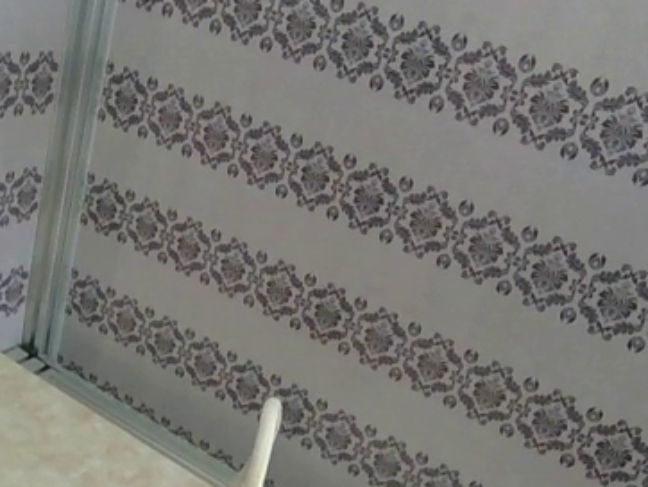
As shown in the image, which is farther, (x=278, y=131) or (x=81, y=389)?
(x=81, y=389)

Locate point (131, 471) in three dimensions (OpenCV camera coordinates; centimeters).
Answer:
(-20.6, 24.5, 72.8)

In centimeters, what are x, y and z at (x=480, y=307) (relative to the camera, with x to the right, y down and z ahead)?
(14.6, 6.1, 68.6)

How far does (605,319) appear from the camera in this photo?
2.122 ft

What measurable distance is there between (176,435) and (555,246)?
1.652 feet

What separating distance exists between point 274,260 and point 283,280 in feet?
0.076

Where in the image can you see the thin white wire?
[256, 477]

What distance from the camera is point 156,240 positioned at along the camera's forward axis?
2.659 ft

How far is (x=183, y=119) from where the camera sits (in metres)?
0.755

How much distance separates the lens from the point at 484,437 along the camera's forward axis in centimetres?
71.6

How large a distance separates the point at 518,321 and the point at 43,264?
1.844 ft

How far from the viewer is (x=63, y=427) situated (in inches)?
29.65

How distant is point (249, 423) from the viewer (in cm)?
82.4

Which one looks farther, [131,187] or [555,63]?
[131,187]

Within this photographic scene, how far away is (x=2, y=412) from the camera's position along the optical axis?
2.431ft

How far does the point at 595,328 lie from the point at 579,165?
14.5 centimetres

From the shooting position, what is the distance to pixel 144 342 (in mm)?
857

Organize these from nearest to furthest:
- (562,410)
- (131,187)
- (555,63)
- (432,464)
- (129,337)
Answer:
(555,63) → (562,410) → (432,464) → (131,187) → (129,337)
